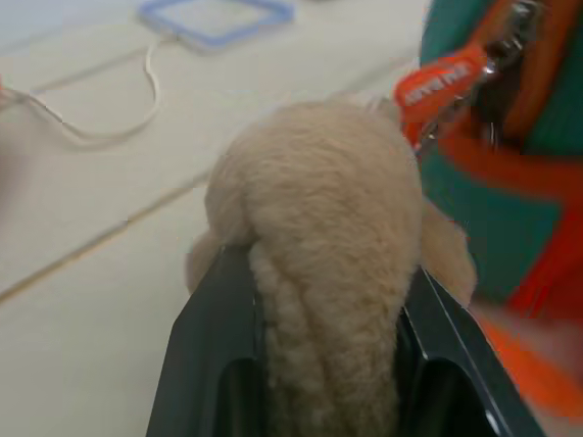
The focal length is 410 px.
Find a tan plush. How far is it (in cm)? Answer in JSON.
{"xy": [316, 188], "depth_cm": 6.7}
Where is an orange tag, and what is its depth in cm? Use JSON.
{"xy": [429, 89], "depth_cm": 10.0}
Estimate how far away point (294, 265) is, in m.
0.064
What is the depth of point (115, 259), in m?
0.209
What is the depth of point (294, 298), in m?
0.063
